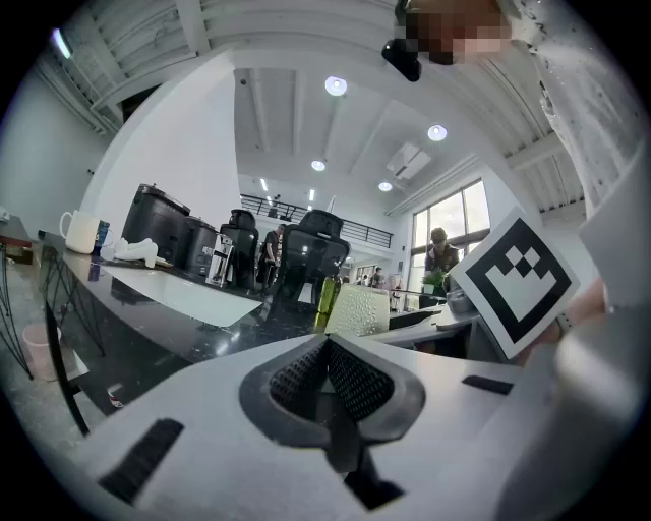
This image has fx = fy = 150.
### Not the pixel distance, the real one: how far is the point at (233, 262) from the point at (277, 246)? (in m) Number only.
1.08

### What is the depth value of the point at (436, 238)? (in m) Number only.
1.41

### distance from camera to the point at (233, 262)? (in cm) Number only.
134

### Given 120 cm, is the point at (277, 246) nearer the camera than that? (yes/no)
No

